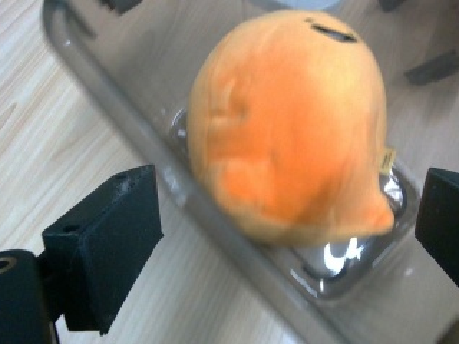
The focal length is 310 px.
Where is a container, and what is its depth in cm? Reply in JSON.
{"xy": [419, 49], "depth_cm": 28.6}
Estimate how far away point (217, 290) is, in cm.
22.5
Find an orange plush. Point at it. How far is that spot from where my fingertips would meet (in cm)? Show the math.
Where the fingertips would meet: pixel (286, 192), depth ≈ 11.4 cm
Orange plush: pixel (287, 113), depth ≈ 14.1 cm
Ahead = object depth - fingertip depth = 14.1 - 11.4 = 2.7 cm
Right of the fingertips ≈ 0.3 cm
Down from the fingertips ≈ -3.4 cm
Straight-line distance = √(ahead² + right² + down²) = √(2.7² + 0.3² + (-3.4)²) = 4.4 cm
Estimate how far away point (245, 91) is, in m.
0.14
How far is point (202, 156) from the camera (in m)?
0.15
